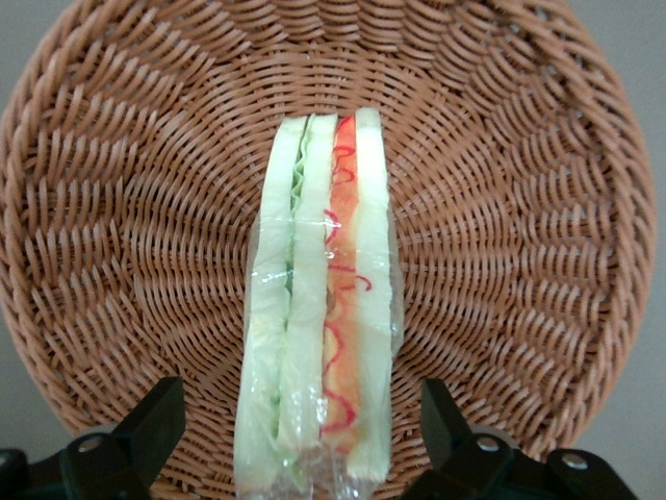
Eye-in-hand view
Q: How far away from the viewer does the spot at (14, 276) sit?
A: 186 millimetres
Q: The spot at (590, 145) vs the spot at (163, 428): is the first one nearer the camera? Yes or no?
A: no
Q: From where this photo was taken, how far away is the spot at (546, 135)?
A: 180 millimetres
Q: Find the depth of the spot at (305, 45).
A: 198 millimetres
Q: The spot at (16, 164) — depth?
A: 173 millimetres
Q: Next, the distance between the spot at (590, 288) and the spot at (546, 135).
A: 72 millimetres
